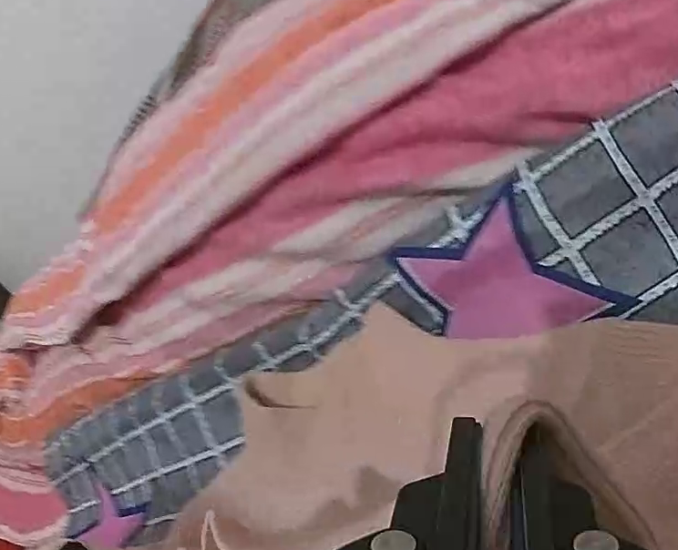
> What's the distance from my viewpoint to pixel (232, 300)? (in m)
0.387
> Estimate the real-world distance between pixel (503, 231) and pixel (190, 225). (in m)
0.214
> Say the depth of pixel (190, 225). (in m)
0.372
